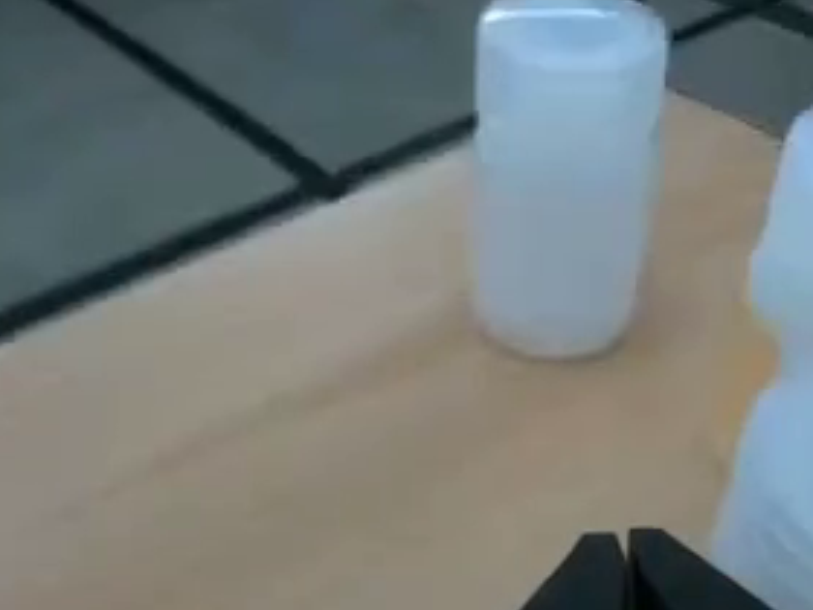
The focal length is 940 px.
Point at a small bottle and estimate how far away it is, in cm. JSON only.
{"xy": [573, 42], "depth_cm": 15.3}
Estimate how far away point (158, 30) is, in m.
2.48
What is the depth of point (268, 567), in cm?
14.9
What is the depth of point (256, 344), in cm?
18.6
